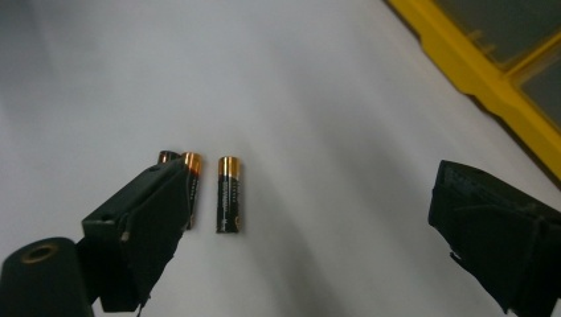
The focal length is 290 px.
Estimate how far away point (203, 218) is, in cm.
18.7
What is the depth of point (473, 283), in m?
0.184
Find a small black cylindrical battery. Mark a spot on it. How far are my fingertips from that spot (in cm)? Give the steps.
Where the fingertips would meet: at (302, 175), depth ≈ 11.2 cm
Small black cylindrical battery: at (228, 163), depth ≈ 18.9 cm
Ahead = object depth − fingertip depth = 18.9 − 11.2 = 7.7 cm
Right of the fingertips ≈ -4.3 cm
Down from the fingertips ≈ -0.3 cm
Straight-line distance = √(ahead² + right² + down²) = √(7.7² + (-4.3)² + (-0.3)²) = 8.8 cm
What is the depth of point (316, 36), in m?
0.242
